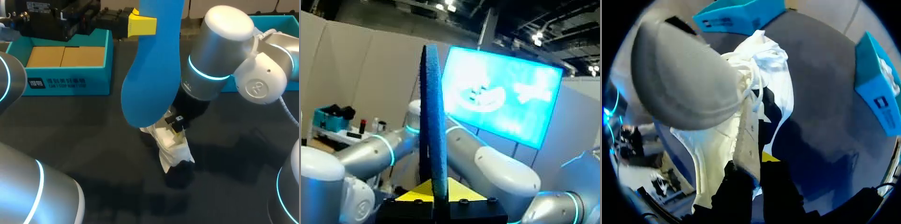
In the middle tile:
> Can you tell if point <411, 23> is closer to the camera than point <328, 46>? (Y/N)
N
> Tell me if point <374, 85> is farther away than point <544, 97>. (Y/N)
Y
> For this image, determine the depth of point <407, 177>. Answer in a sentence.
From where the picture was taken, point <407, 177> is about 7.7 feet away.
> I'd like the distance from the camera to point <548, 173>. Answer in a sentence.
In camera coordinates, point <548, 173> has a depth of 7.5 feet.
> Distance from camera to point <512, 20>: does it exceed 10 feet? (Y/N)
Y
